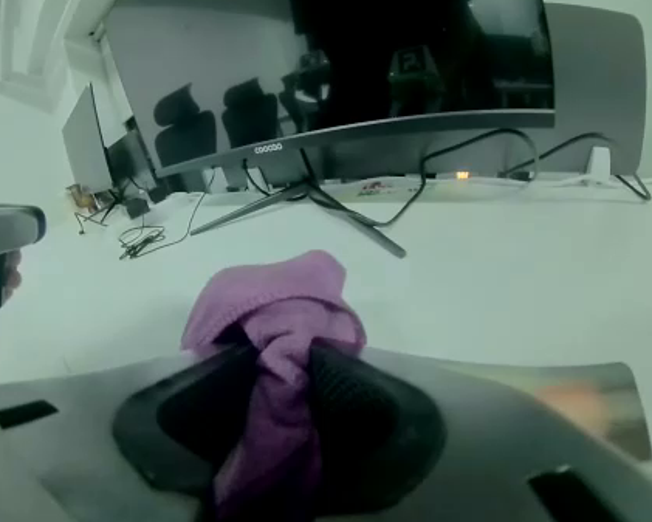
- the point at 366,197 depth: 35 cm
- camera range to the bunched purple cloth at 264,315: 10 cm
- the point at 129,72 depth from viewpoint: 24 cm
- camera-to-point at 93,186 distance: 63 cm
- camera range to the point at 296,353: 10 cm
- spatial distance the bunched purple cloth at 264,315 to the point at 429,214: 25 cm
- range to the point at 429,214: 27 cm
